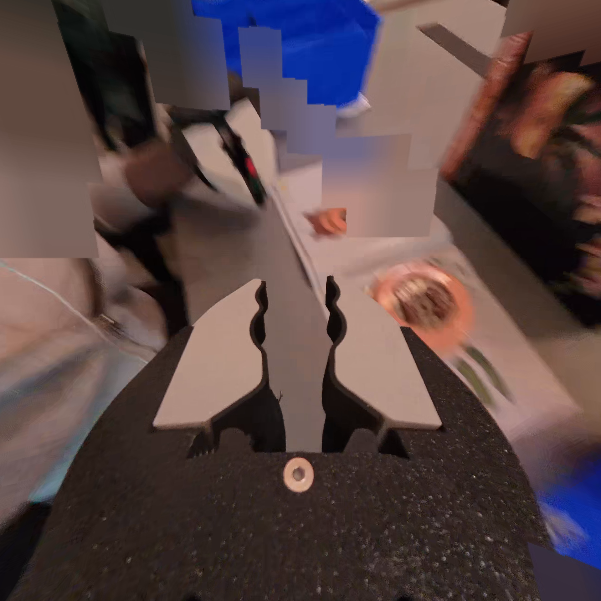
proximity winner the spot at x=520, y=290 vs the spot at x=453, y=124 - The spot at x=520, y=290.
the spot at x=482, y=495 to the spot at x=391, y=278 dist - 7 inches.
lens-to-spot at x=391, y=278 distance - 8 inches.
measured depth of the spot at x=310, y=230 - 13 inches.
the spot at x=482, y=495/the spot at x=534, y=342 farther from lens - The spot at x=534, y=342.
